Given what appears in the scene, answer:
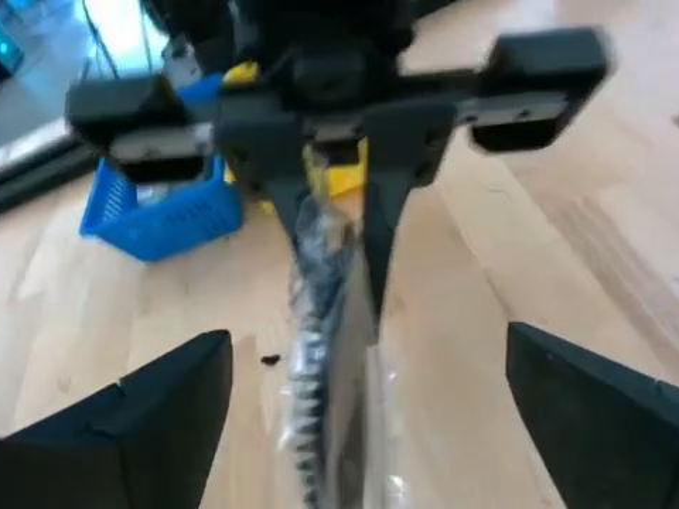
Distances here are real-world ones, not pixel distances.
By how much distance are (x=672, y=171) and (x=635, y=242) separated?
0.054 meters

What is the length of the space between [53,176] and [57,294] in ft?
0.606

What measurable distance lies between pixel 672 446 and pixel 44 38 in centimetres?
520.9

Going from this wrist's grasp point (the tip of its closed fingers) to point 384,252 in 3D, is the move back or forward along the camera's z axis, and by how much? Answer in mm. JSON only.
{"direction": "forward", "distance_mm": 41}

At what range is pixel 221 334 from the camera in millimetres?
98

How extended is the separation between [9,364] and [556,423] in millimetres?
401

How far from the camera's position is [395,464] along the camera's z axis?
0.210 m

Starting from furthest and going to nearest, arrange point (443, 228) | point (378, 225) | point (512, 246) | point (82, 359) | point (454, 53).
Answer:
point (454, 53), point (82, 359), point (443, 228), point (512, 246), point (378, 225)

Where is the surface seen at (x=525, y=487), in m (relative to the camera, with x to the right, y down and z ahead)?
(0.076, 0.095, 0.187)

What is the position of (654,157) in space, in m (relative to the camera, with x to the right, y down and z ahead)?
(0.179, -0.055, 0.265)

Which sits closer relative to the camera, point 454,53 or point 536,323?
point 536,323

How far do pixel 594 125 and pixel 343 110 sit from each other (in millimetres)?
210

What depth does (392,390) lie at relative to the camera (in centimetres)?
23.1

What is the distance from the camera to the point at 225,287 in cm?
31.8

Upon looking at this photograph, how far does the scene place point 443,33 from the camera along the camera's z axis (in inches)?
16.64

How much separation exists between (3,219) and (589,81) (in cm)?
57.8

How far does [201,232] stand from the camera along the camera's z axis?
1.130 feet

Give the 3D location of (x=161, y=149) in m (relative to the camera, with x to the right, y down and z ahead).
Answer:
(-0.066, -0.039, 0.168)

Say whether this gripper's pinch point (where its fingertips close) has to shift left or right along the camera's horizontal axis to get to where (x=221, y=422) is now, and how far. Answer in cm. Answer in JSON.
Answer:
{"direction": "left", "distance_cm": 3.1}

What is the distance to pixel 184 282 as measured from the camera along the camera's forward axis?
0.335 metres

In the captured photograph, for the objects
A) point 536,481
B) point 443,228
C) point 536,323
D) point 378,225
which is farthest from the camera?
point 443,228

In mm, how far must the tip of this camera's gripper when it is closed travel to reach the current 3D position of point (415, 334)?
143

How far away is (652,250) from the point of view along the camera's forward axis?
231mm

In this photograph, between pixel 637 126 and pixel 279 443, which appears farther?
pixel 637 126

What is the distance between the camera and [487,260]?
0.853 feet

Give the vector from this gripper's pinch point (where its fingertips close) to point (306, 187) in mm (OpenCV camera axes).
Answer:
(-17, -43, 43)

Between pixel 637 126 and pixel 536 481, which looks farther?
pixel 637 126
